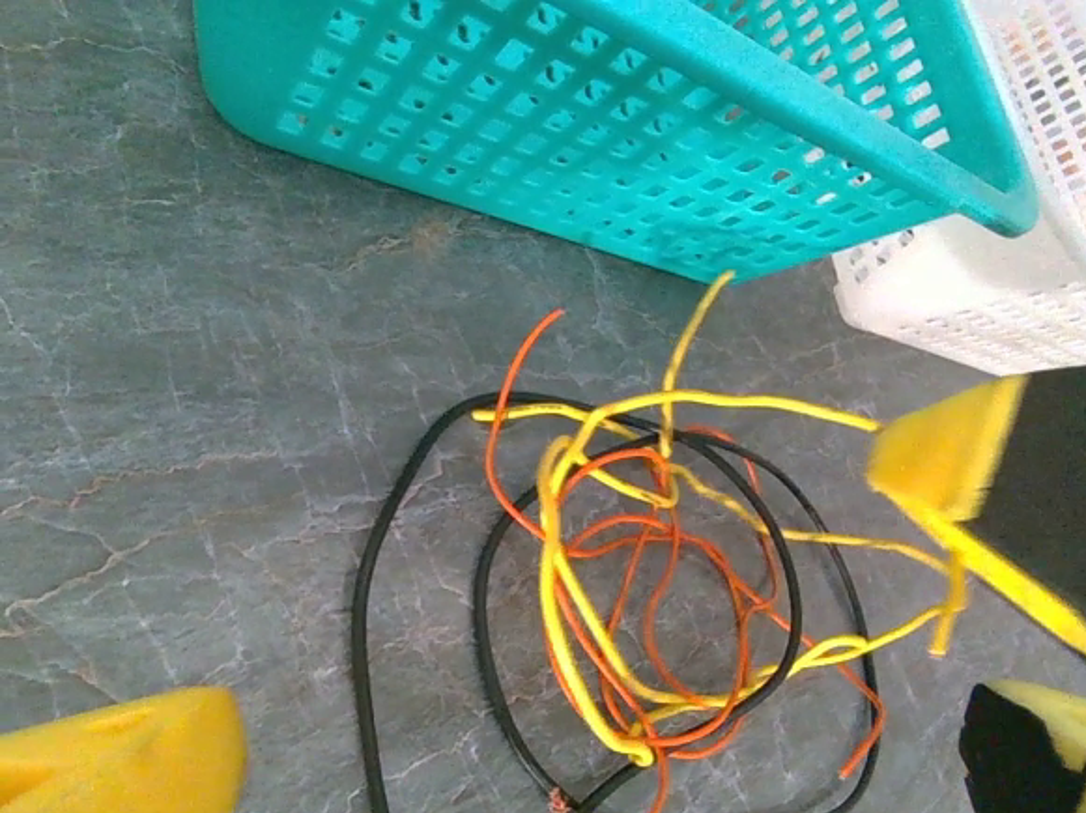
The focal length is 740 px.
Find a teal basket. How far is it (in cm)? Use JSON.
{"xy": [686, 139], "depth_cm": 18.9}
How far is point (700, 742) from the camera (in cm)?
21.2
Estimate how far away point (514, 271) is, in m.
0.24
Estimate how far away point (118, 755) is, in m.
0.07
